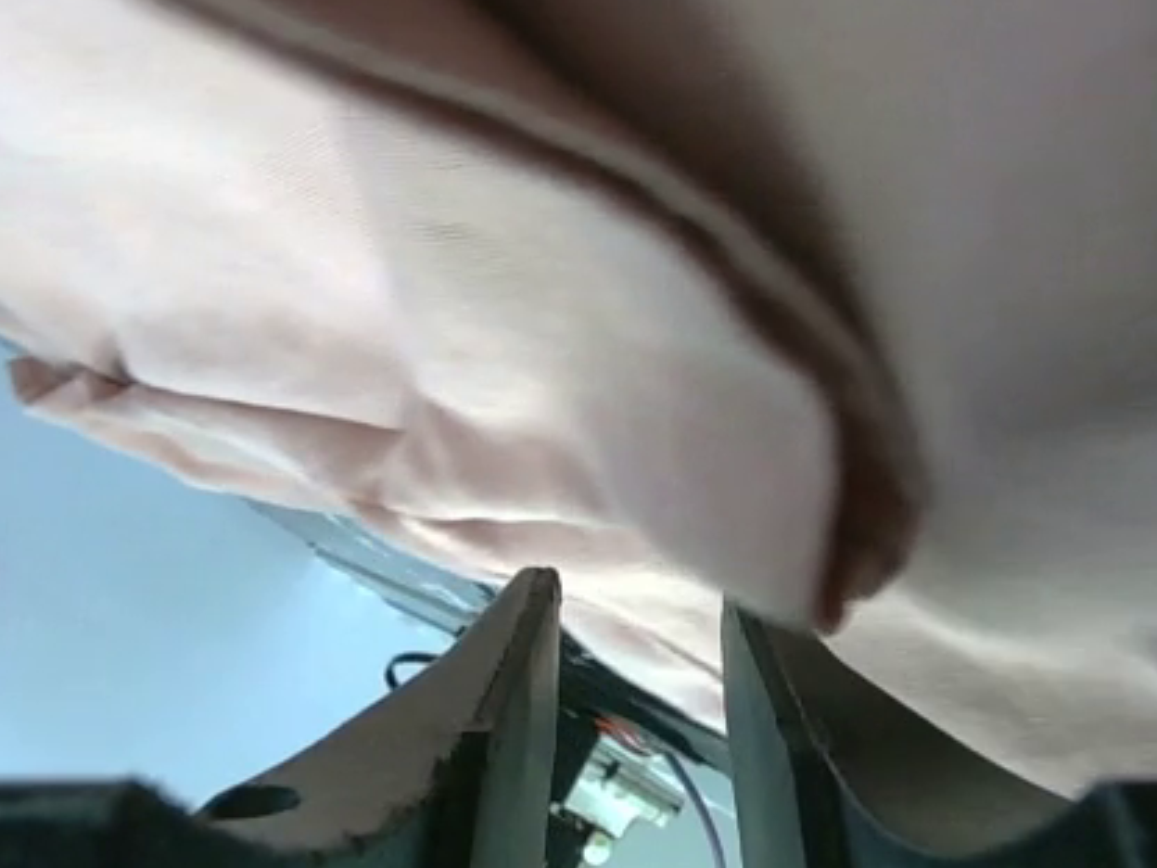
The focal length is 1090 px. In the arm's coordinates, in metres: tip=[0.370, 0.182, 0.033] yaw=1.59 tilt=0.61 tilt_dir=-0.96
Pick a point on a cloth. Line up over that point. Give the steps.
Cloth: at (604, 171)
Spot straight below the gripper: (666, 533)
Offset right in the picture ≈ -0.003 m
Offset up in the picture ≈ 0.085 m
Picture right, in the arm's axes = (cos(yaw), sin(yaw)) = (cos(1.59), sin(1.59)) = (-0.019, 1.000)
Picture up, in the arm's axes = (-sin(yaw), cos(yaw)) = (-1.000, -0.019)
Move = offset right · picture right + offset up · picture up = -0.003 · (-0.019, 1.000) + 0.085 · (-1.000, -0.019) = (-0.085, -0.005) m
New position = tip + move = (0.370, 0.182) + (-0.085, -0.005) = (0.285, 0.177) m
Length of the move = √((-0.085)² + (-0.005)²) = 0.085 m
Lined up before moving (within 0.02 m)? 0.085 ≥ 0.02, so no
